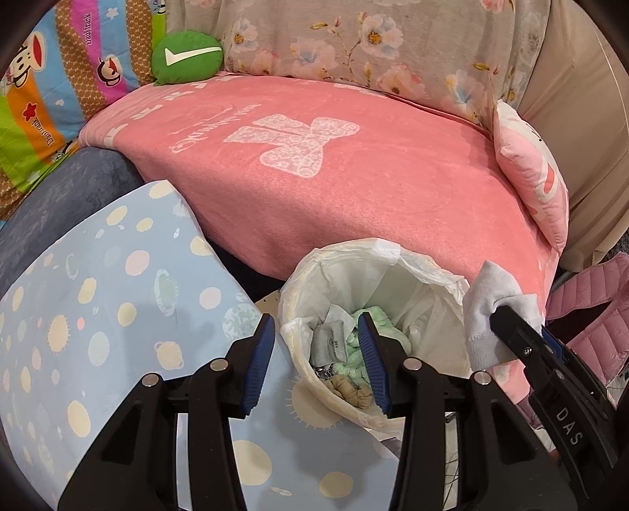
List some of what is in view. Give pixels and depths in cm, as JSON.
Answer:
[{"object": "trash bag", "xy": [413, 271], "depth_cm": 31.4}]

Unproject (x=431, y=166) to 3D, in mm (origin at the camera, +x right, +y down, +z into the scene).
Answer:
(246, -188, 446)

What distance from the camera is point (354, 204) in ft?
1.133

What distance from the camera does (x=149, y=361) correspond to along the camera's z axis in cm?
21.5

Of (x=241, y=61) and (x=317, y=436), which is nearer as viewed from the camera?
(x=317, y=436)

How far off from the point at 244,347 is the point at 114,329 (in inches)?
10.89

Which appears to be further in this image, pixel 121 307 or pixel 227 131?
pixel 227 131

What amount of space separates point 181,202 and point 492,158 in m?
0.806

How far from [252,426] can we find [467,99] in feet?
3.371

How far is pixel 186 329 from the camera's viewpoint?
248mm

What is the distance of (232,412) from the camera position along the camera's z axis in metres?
0.065

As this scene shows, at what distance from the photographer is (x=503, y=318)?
0.110 meters

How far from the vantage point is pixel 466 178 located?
43.6cm

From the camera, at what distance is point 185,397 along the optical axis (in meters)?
0.065

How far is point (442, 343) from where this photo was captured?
0.313 meters

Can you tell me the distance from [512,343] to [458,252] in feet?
0.797

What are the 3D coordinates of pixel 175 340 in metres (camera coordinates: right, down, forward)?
(-0.164, 0.100, 0.238)

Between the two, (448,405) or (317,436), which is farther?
(317,436)
